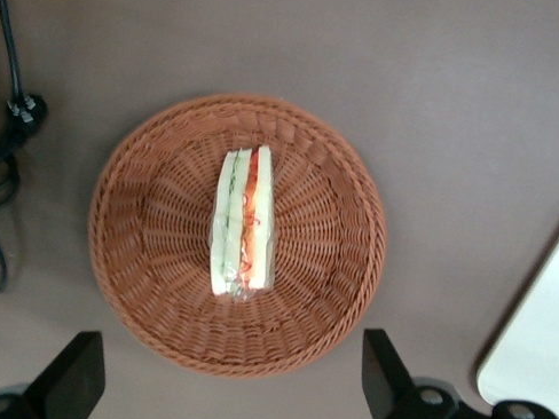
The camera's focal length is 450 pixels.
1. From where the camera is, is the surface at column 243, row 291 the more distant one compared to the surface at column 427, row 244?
no
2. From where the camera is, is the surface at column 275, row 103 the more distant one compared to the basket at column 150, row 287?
no
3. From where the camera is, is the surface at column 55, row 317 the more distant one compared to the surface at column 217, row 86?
yes
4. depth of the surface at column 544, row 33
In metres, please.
0.436
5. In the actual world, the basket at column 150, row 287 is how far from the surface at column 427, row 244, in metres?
0.311
